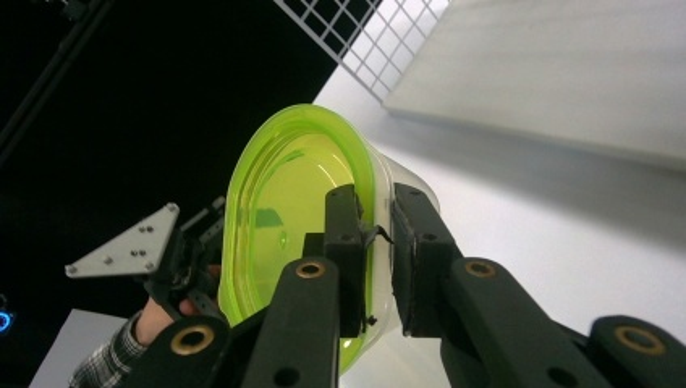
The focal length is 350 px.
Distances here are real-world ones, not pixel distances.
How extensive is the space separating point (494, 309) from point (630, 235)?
18.2 centimetres

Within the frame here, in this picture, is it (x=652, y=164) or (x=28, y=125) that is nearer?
(x=652, y=164)

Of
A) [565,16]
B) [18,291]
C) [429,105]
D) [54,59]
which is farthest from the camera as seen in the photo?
[18,291]

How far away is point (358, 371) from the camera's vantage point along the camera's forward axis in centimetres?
27.2

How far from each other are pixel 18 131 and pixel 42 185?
0.151 m

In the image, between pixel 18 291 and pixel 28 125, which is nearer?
pixel 28 125

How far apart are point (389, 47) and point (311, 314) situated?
466 millimetres

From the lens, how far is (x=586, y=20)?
0.255 meters

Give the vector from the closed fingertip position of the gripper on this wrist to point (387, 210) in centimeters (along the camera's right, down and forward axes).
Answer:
(0.6, -0.1, 0.5)

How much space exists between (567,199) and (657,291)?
6.7cm

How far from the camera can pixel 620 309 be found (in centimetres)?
17.7

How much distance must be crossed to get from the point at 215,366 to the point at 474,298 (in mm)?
45

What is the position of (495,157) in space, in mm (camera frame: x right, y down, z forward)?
(119, -28, 272)

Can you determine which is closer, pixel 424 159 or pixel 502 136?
pixel 502 136

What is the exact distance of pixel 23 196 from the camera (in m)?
0.964

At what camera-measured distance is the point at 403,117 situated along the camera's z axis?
0.380 m

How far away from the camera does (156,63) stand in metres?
0.989

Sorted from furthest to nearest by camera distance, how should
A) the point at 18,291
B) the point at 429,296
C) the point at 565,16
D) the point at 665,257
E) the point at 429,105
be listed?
the point at 18,291
the point at 429,105
the point at 565,16
the point at 665,257
the point at 429,296

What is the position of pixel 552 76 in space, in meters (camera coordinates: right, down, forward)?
(0.152, -0.085, 0.253)

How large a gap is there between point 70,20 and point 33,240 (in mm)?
622

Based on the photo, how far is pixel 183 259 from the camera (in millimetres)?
332

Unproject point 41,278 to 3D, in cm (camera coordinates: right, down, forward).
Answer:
(-90.5, 25.7, 105.0)

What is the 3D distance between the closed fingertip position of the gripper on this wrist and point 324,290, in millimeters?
47

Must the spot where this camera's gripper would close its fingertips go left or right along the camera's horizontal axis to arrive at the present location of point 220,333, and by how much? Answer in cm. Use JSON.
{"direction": "left", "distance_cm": 3.0}

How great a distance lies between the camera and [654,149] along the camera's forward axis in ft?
0.607

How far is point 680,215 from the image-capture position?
0.177 m

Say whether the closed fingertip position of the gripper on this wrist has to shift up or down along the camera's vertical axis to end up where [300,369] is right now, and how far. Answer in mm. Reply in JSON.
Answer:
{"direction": "down", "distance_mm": 19}
